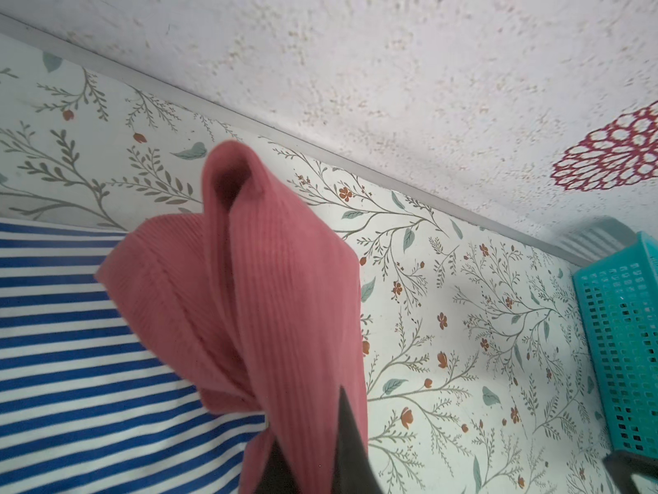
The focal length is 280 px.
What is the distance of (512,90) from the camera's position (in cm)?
26.3

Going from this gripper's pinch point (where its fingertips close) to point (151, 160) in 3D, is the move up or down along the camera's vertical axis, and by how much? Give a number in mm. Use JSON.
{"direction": "up", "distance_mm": 113}

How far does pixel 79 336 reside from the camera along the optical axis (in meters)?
0.157

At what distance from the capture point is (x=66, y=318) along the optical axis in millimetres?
157

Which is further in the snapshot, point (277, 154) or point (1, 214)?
point (277, 154)

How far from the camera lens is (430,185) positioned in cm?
39.1

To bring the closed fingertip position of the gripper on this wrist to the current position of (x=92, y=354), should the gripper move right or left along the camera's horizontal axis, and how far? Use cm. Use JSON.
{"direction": "left", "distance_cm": 13.4}

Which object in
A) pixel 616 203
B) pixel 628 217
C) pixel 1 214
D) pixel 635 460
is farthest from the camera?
pixel 628 217

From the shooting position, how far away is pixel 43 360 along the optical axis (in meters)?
0.147

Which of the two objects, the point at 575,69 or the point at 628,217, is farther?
the point at 628,217

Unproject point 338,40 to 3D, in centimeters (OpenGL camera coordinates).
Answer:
(0.8, 15.5, -22.1)

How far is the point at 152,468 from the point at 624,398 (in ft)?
1.939

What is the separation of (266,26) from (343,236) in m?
0.175

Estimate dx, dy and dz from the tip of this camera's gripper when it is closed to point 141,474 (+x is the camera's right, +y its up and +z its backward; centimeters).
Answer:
(-10.1, -7.0, -5.9)

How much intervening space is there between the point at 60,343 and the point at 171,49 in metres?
0.218

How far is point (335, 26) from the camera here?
0.212 meters

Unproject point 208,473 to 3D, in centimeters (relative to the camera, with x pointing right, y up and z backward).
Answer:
(-7.3, -13.0, -16.8)

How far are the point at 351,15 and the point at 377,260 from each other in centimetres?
19.8

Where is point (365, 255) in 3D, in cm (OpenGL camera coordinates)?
(3.7, -0.8, -28.7)

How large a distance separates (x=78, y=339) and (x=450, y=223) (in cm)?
38.7

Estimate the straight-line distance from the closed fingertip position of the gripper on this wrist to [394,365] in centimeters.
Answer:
19.3

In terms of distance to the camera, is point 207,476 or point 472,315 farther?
point 472,315

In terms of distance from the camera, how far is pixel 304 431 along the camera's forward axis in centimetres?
6.5

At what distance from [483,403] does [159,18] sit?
454 mm

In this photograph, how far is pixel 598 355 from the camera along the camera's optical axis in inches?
17.68

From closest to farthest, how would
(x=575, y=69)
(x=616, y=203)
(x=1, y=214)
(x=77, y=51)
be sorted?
(x=1, y=214) < (x=77, y=51) < (x=575, y=69) < (x=616, y=203)

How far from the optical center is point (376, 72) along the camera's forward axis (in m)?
0.246
